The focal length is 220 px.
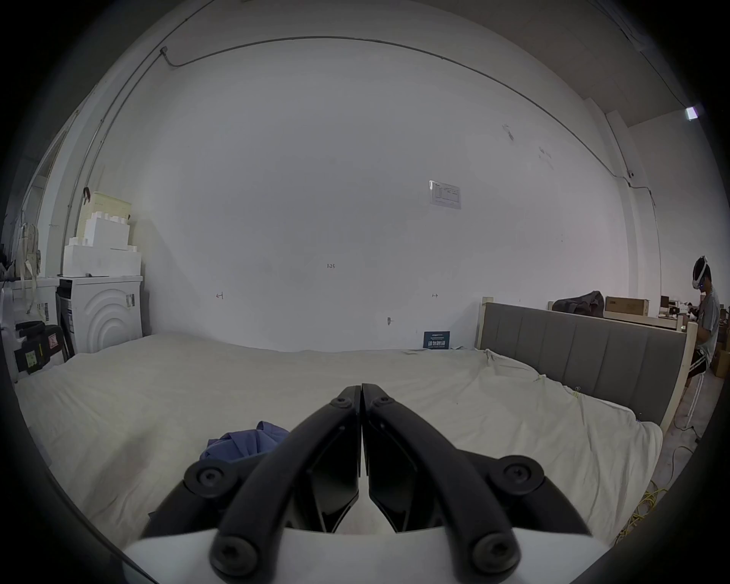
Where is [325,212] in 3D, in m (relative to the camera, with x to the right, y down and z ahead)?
(-0.219, -0.441, 1.130)

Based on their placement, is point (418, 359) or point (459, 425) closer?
point (459, 425)

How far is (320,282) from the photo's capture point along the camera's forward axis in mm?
1147

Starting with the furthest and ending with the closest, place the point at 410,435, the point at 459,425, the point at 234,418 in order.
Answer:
the point at 459,425 → the point at 234,418 → the point at 410,435

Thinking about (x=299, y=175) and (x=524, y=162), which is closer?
(x=299, y=175)

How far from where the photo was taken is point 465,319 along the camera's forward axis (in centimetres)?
128.6

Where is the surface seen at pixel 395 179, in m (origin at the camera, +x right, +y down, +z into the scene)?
(0.178, -0.675, 1.174)

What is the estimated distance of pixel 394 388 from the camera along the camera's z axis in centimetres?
71.8

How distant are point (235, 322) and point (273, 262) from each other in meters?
0.407

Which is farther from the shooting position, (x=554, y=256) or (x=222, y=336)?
(x=554, y=256)

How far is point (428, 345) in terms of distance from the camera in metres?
1.254

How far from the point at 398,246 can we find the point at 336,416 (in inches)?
46.57

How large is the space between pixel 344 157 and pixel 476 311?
127.2 cm

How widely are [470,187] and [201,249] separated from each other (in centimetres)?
175.7

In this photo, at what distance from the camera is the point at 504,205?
129.8 centimetres

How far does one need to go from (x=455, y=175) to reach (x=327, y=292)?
1.129 metres

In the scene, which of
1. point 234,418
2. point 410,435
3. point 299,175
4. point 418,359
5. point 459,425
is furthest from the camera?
point 299,175

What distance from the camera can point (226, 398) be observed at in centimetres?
51.8

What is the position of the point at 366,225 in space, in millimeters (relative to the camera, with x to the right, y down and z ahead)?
(8, -372, 1167)

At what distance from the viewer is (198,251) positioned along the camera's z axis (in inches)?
40.56

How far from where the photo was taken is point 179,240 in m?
1.004

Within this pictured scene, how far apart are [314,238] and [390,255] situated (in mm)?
430

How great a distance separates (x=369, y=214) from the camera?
1165 millimetres
